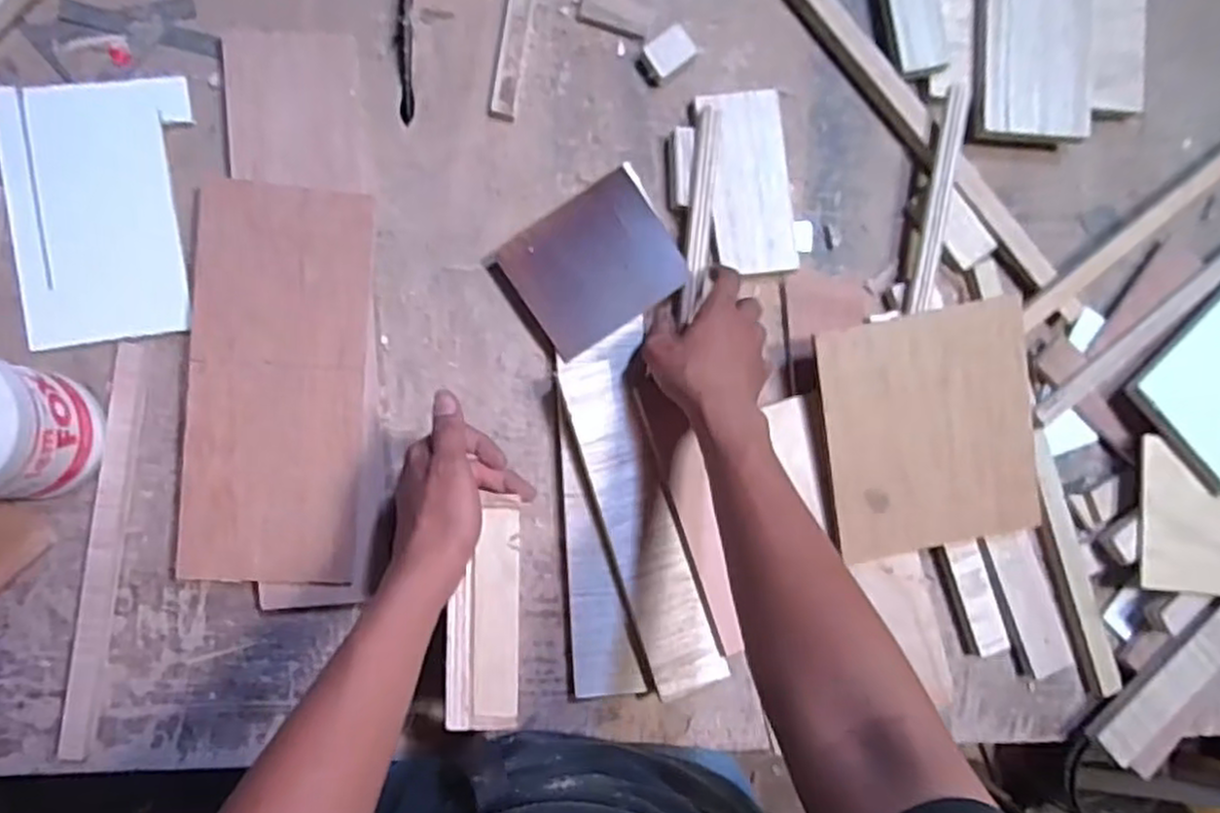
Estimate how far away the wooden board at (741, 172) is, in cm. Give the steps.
Edges: (736, 92), (761, 276)
Real size ≈ 16.0 cm
Apparent size = sqrt((761 - 736)^2 + (276 - 92)^2) = 186 px
Focal length ≈ 740 px
Depth = focal length * real size / apparent size = 740 * 16.0 / 186 = 63.7 cm
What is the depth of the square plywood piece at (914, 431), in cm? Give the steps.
Edges: (914, 314), (943, 545)
Real size ≈ 19.9 cm
Apparent size = sqrt((943 - 914)^2 + (545 - 314)^2) = 233 px
Depth = focal length * real size / apparent size = 740 * 19.9 / 233 = 63.2 cm
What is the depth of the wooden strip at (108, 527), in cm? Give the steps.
Edges: (135, 342), (73, 764)
Real size ≈ 32.7 cm
Apparent size = sqrt((135 - 73)^2 + (764 - 342)^2) = 427 px
Depth = focal length * real size / apparent size = 740 * 32.7 / 427 = 56.7 cm
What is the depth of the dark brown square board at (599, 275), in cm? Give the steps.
Edges: (525, 311), (662, 220)
Real size ≈ 13.7 cm
Apparent size = sqrt((662 - 525)^2 + (311 - 220)^2) = 164 px
Depth = focal length * real size / apparent size = 740 * 13.7 / 164 = 61.8 cm
